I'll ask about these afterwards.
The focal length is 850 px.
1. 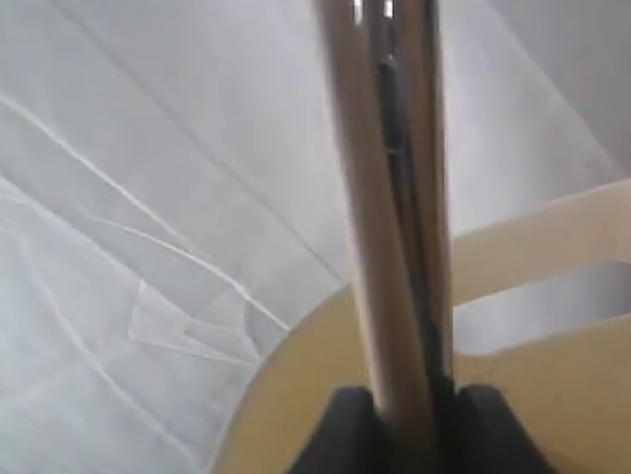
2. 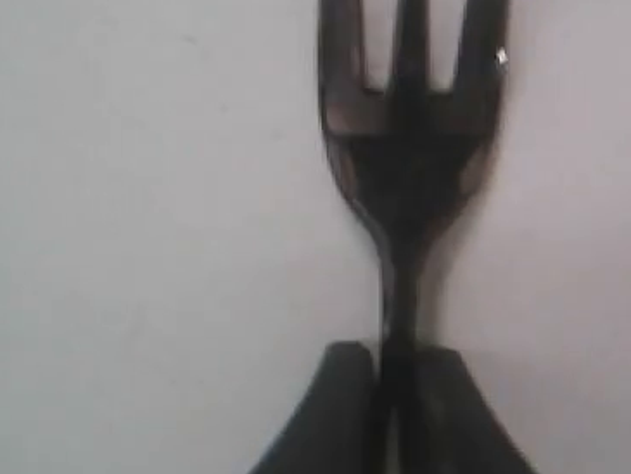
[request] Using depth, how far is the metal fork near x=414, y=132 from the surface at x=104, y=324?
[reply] My estimate is 5.7 centimeters.
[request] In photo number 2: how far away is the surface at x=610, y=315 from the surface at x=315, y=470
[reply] Just about 5.5 centimeters.
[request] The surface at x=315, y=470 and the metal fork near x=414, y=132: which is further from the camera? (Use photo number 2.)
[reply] I think the metal fork near x=414, y=132.
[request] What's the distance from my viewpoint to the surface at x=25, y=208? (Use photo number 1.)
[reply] The surface at x=25, y=208 sits about 47.7 centimeters away.
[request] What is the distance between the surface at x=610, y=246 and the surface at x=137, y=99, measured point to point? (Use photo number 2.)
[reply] It comes to 7.1 centimeters.
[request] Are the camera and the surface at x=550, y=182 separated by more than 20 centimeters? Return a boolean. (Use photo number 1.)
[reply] True
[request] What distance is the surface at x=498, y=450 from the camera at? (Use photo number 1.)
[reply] Maybe 8.7 centimeters.
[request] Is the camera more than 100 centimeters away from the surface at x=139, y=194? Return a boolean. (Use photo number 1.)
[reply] False
